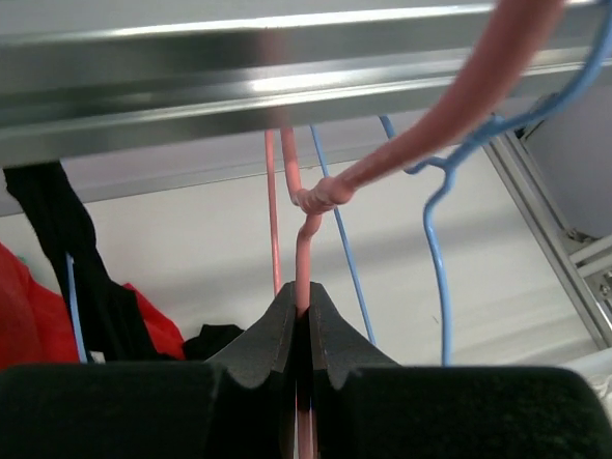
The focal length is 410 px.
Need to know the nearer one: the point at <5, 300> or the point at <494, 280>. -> the point at <5, 300>
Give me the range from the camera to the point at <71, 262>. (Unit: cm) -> 26.0 centimeters
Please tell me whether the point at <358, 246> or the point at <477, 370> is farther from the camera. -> the point at <358, 246>
